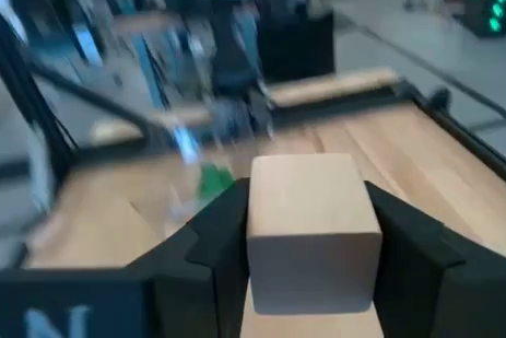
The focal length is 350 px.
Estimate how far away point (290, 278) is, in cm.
8.4
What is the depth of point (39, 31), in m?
2.661
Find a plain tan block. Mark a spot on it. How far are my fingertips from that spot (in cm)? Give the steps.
Where the fingertips would meet: at (303, 197), depth ≈ 10.9 cm
Plain tan block: at (313, 228), depth ≈ 7.9 cm
Forward = object depth − fingertip depth = 7.9 − 10.9 = -3.0 cm
Right of the fingertips ≈ -0.1 cm
Down from the fingertips ≈ 0.2 cm
Distance = √(forward² + right² + down²) = √((-3.0)² + (-0.1)² + 0.2²) = 3.0 cm
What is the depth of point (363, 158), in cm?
61.0
